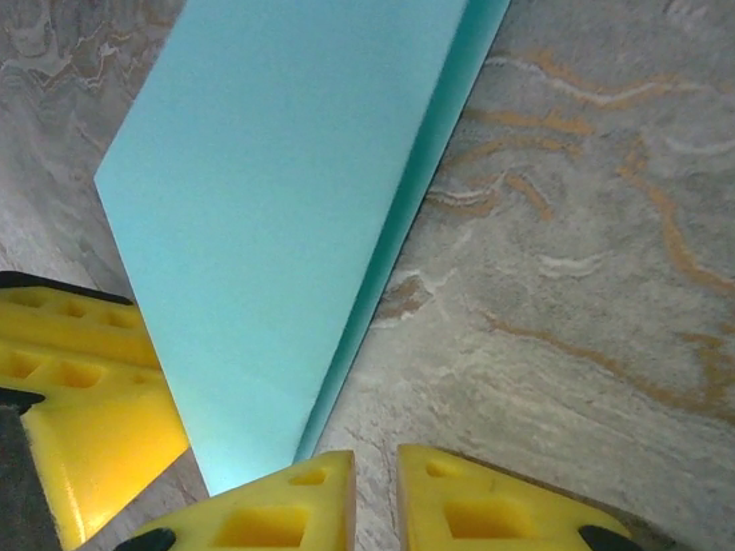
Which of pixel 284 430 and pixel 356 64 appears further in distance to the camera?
pixel 284 430

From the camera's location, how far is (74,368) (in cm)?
12.0

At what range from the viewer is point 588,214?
67 millimetres

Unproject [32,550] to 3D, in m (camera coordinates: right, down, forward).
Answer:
(-0.071, 0.058, 0.109)

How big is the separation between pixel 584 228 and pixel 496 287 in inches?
0.63

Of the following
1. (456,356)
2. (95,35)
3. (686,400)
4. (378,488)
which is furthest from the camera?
(95,35)

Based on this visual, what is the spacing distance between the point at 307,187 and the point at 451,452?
0.054 metres

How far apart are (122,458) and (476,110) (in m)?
0.103

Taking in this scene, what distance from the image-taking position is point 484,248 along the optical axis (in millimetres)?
78

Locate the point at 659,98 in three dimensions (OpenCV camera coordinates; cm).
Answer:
(3.3, -2.0, 5.8)

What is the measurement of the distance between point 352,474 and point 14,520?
7.4 centimetres

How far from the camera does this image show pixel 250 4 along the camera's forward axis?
0.303ft

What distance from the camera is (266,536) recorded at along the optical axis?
0.239 ft

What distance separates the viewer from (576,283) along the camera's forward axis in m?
0.070

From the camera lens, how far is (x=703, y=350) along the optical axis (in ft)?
0.200

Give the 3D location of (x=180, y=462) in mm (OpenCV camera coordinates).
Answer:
(-64, 64, 178)

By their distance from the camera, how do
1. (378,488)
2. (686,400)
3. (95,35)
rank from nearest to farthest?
(686,400) < (378,488) < (95,35)

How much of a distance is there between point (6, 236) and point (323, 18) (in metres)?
0.264

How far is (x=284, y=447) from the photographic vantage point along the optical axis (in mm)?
118

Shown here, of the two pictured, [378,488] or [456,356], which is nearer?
[456,356]

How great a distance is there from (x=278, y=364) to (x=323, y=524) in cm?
4.9

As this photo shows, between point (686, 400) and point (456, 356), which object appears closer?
point (686, 400)

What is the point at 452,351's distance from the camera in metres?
0.087
